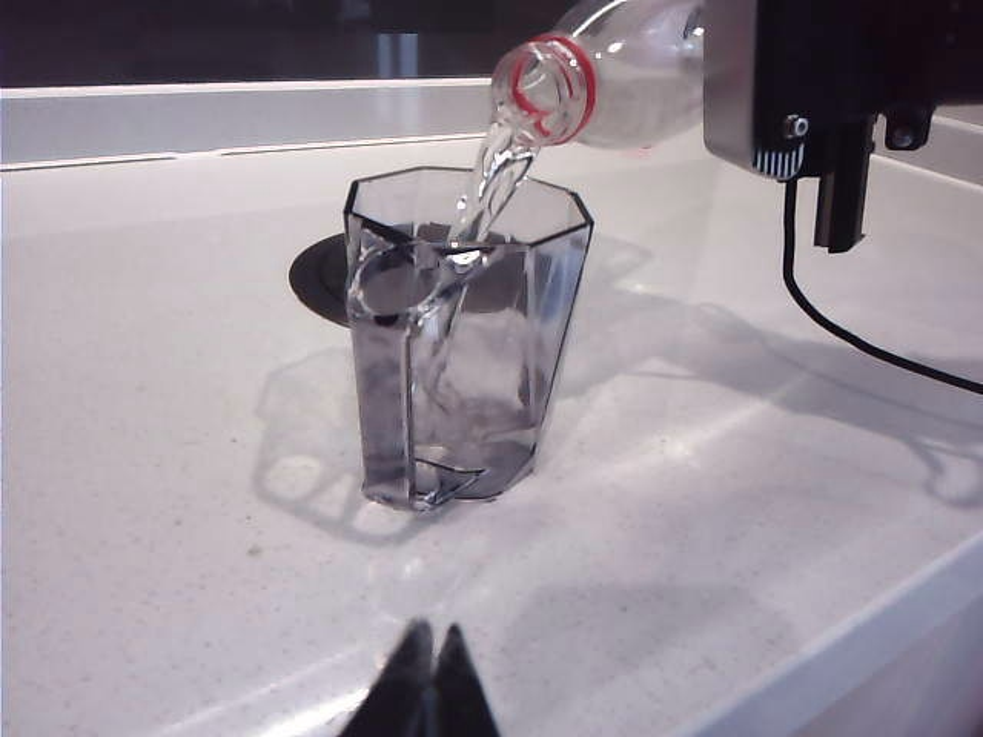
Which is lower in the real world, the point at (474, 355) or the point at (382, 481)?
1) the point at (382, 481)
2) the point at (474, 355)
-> 1
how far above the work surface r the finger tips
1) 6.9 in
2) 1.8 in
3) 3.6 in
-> 3
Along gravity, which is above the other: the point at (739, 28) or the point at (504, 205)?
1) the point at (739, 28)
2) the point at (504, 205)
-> 1
